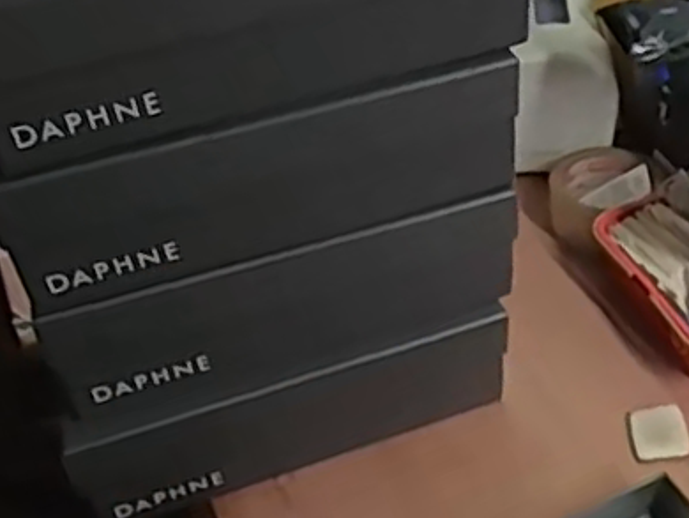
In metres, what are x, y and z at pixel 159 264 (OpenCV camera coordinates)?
(-0.104, 0.003, 0.589)

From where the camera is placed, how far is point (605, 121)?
2.902 feet

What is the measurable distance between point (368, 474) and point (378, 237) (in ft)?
0.603

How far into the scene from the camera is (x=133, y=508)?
0.695 meters

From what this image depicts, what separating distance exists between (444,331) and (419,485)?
0.354 ft

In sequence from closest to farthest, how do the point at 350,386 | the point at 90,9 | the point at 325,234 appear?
the point at 90,9
the point at 325,234
the point at 350,386

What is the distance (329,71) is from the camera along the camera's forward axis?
1.775ft

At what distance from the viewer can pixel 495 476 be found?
27.50 inches

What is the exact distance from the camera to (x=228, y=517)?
2.280ft

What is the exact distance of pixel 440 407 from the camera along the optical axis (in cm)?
73.7

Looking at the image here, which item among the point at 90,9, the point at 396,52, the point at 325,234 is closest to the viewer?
the point at 90,9

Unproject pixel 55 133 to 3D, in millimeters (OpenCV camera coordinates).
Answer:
(-143, -63, 516)

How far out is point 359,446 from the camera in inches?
28.62

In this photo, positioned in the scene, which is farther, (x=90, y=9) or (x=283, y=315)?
(x=283, y=315)

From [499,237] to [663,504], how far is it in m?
0.206

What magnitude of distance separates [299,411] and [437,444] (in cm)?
10.7

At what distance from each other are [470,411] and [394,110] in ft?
0.904

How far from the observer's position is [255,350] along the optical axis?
0.656 meters

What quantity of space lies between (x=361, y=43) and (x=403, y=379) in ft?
0.848

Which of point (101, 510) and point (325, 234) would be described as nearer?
point (325, 234)

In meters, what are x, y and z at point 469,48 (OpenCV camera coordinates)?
(0.069, -0.117, 0.558)

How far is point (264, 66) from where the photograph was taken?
525 mm

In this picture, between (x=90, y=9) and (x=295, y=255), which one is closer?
(x=90, y=9)
